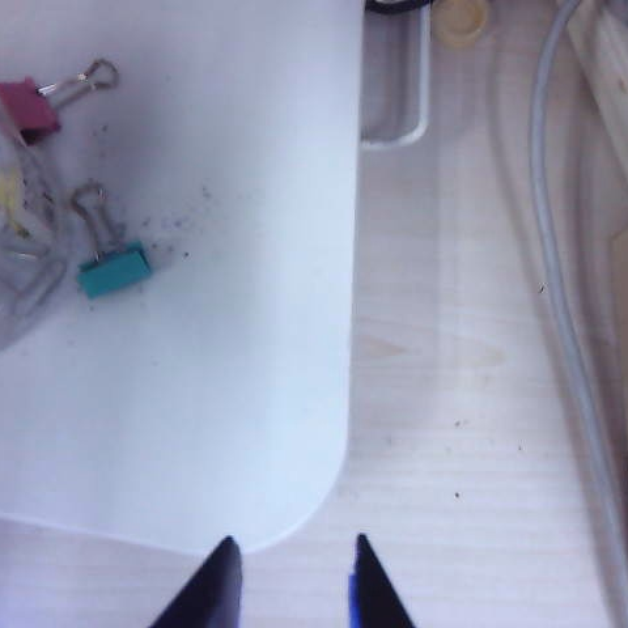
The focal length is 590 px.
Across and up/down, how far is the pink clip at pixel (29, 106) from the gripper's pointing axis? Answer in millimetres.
To center the pink clip at pixel (29, 106) on the tool axis, the gripper moves 132 millimeters to the left and 24 millimeters up.
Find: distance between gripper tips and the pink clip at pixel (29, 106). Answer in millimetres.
The gap is 236 millimeters.
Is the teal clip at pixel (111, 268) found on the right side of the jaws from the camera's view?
no
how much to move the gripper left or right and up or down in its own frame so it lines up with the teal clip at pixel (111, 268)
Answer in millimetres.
Move 89 millimeters to the left and 25 millimeters down.
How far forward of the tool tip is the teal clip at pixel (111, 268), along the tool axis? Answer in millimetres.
That'd be 142 millimeters.
